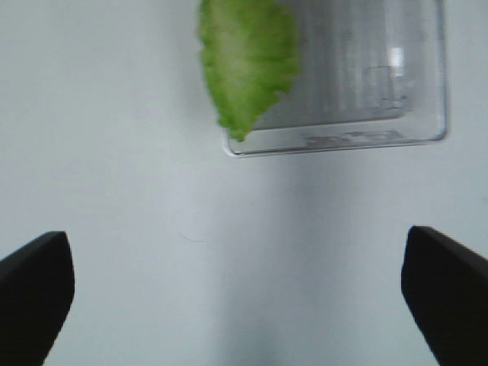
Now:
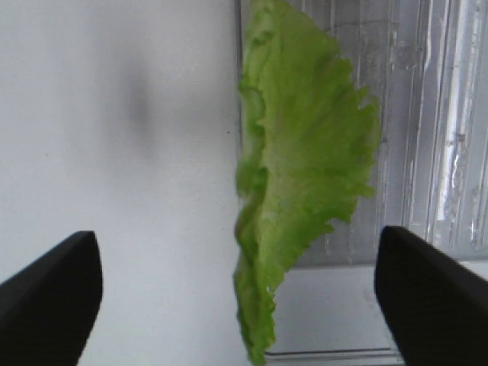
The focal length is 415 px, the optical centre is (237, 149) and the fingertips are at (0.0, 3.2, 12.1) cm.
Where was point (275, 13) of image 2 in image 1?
out of view
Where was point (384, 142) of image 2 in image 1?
[306, 41]
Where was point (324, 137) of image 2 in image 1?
[263, 36]
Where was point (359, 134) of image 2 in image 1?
[286, 34]
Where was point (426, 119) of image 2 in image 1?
[328, 21]
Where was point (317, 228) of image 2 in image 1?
[269, 97]
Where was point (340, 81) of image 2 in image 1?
[269, 1]
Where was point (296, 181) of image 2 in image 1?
[249, 63]
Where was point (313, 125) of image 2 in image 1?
[256, 28]
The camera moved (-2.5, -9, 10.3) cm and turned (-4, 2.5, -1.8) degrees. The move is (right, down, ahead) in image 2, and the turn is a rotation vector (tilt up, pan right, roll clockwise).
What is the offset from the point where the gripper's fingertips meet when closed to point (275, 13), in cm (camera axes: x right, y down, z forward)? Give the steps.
Same point in image 1: out of view, so can't triangulate
Depth ~ 15.2 cm
Right of the camera = (x - centre x) * depth / focal length = (275 - 237) * 15.2 / 415 = 1.4 cm
Down from the camera = (y - centre y) * depth / focal length = (13 - 149) * 15.2 / 415 = -5.0 cm
From the fingertips = (right, down, depth) - fingertips = (1.4, -5.0, 15.2) - (0.0, 3.2, 12.1) = (1.4, -8.2, 3.1) cm
Would closing now pinch that exact spot? no
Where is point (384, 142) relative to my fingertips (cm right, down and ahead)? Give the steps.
Same point in image 1: (306, 41)
Lens distortion: small
With the camera's turn undone = (306, 41) rotated by (4, -2.5, 1.8) degrees = (293, 12)
Disparity in y = 12 - 142 = -130 px
Pixels from centre = 12 - 149 = -137 px
Depth = (focal length * move down - pixels from centre * move ahead) / disparity = (415 * (-9) - (-137) * 10.3) / (-130) = (-3735 - (-1411.1)) / (-130) = -2323.9 / (-130) = 17.9 cm
Right of the camera = (x - centre x) * depth / focal length = (384 - 237) * 17.9 / 415 = 6.3 cm
Down from the camera = (y - centre y) * depth / focal length = (142 - 149) * 17.9 / 415 = -0.3 cm
From the fingertips = (right, down, depth) - fingertips = (6.3, -0.3, 17.9) - (0.0, 3.2, 12.1) = (6.3, -3.5, 5.8) cm
Would closing now pinch that exact spot? no
